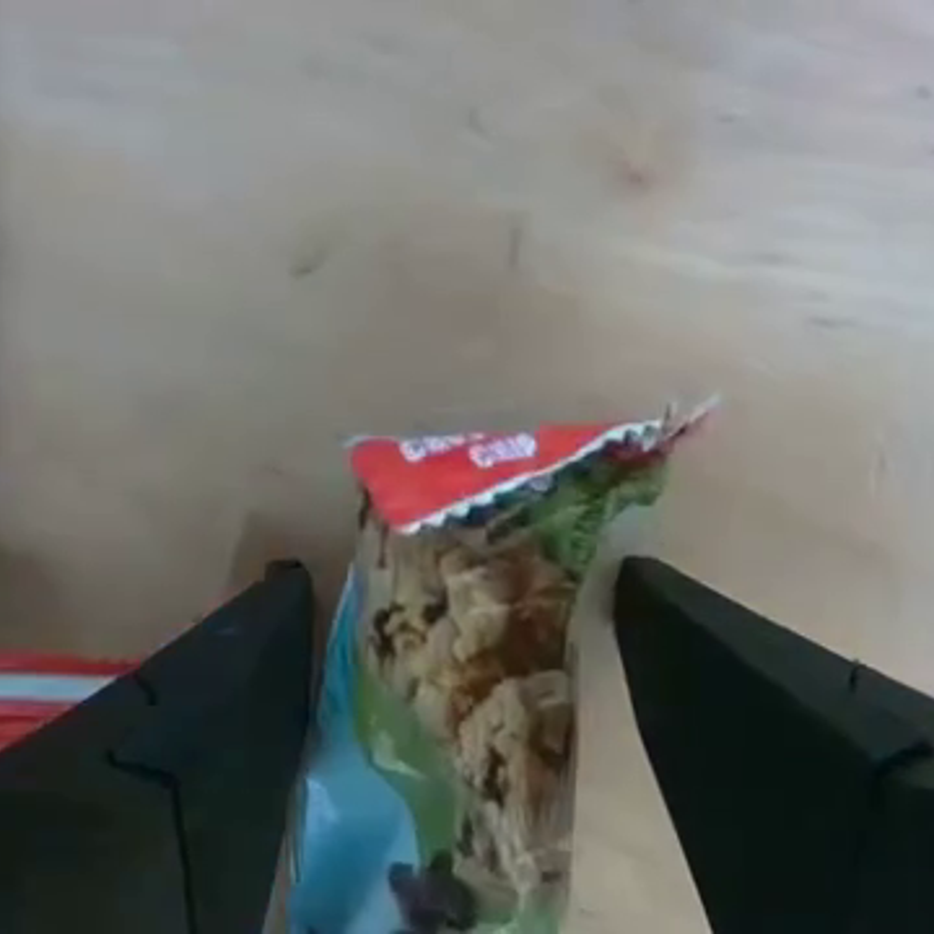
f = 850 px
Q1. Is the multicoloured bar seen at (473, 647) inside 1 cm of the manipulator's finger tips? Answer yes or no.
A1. No.

